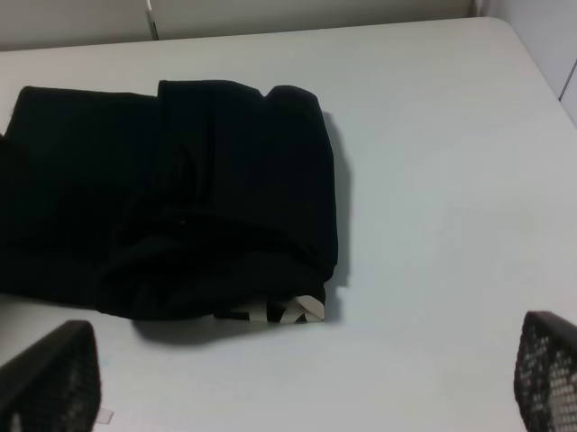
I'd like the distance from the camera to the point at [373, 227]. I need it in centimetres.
approximately 47.5 centimetres

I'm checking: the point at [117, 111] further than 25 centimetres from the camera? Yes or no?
yes

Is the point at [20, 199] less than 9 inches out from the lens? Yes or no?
no

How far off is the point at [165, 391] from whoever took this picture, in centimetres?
approximately 38.5 centimetres

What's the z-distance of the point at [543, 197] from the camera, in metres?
approximately 0.492 metres

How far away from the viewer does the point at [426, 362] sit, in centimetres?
approximately 39.3 centimetres

